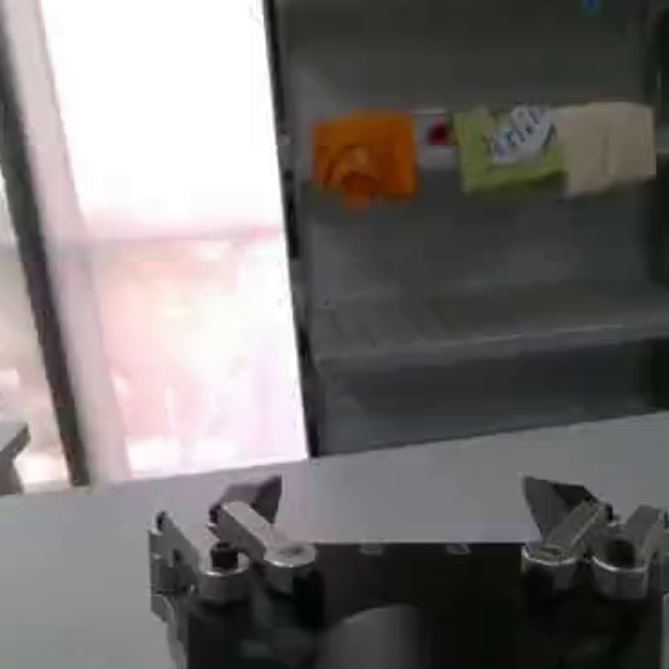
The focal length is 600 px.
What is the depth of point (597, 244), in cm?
155.5
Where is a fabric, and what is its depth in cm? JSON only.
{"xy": [362, 157], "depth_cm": 104.0}
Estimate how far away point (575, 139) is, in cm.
109.9
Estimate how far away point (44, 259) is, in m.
1.625
